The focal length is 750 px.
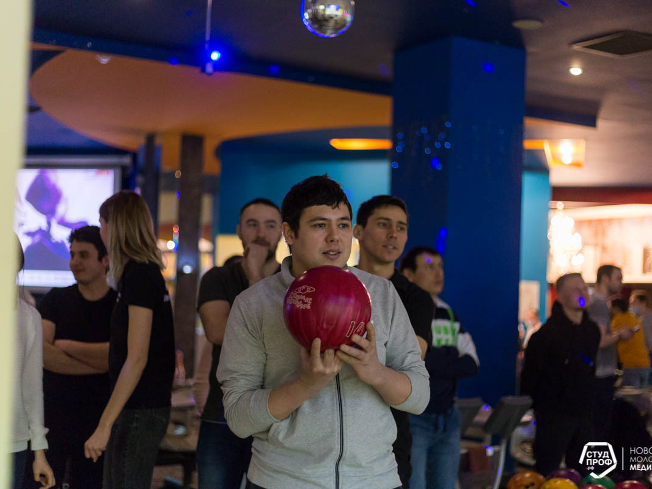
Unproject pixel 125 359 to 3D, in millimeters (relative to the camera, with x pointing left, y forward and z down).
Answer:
(744, 2781, 428)

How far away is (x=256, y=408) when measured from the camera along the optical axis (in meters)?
1.79

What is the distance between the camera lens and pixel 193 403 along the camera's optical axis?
501 centimetres

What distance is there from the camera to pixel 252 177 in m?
10.4

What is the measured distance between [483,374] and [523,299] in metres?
6.54

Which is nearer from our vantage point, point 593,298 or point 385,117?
point 593,298

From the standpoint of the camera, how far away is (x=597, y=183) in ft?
43.5

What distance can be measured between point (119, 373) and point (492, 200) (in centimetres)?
350

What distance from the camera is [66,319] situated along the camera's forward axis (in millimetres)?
3325

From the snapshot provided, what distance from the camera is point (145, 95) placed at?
7511 mm

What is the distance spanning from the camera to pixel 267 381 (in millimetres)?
1902

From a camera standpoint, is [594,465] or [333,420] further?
[594,465]

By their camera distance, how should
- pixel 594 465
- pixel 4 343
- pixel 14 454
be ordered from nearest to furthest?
pixel 4 343 → pixel 14 454 → pixel 594 465

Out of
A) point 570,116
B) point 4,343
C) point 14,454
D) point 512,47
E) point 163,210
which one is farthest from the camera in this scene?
point 163,210

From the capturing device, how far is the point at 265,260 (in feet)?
10.0

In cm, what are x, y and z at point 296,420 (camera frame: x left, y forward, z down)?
(7, 182, 43)

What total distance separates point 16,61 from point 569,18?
4.60m

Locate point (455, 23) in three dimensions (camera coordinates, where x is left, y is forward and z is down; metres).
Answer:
(-0.89, 5.09, -1.51)

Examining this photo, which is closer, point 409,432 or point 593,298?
point 409,432

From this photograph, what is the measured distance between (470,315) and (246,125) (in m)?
4.42

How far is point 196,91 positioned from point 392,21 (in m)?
2.76

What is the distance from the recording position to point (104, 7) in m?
5.00

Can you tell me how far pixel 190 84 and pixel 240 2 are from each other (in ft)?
7.69
